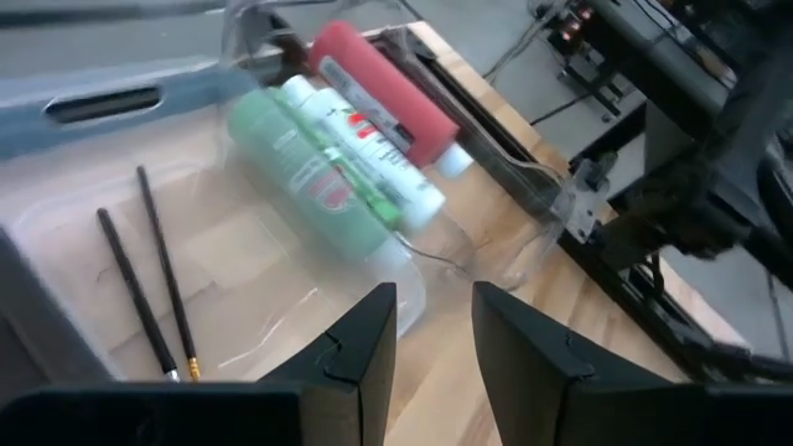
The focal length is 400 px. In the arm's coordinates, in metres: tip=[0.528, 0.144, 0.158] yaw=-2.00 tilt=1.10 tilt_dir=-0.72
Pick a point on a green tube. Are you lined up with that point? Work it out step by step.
Green tube: at (281, 148)
Going straight down, the gripper lands at: (274, 422)
Gap right in the image ≈ -0.040 m
Gap up in the image ≈ 0.161 m
Image right, in the arm's axes = (cos(yaw), sin(yaw)) = (cos(-2.00), sin(-2.00)) = (-0.416, -0.909)
Image up, in the arm's axes = (-sin(yaw), cos(yaw)) = (0.909, -0.416)
Move = gap right × image right + gap up × image up = -0.040 × (-0.416, -0.909) + 0.161 × (0.909, -0.416) = (0.163, -0.031) m
Goal = tip + move = (0.528, 0.144) + (0.163, -0.031) = (0.691, 0.113) m
Length of the move = √(0.163² + (-0.031)²) = 0.166 m
Lined up (within 0.02 m)? 0.166 ≥ 0.02, so no
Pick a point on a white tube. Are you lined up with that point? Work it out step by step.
White tube: at (400, 180)
Going straight down, the gripper lands at: (274, 422)
Gap right in the image ≈ 0.051 m
Gap up in the image ≈ 0.170 m
Image right, in the arm's axes = (cos(yaw), sin(yaw)) = (cos(-2.00), sin(-2.00)) = (-0.416, -0.909)
Image up, in the arm's axes = (-sin(yaw), cos(yaw)) = (0.909, -0.416)
Move = gap right × image right + gap up × image up = 0.051 × (-0.416, -0.909) + 0.170 × (0.909, -0.416) = (0.133, -0.117) m
Goal = tip + move = (0.528, 0.144) + (0.133, -0.117) = (0.661, 0.027) m
Length of the move = √(0.133² + (-0.117)²) = 0.177 m
Lined up (within 0.02 m)? 0.177 ≥ 0.02, so no
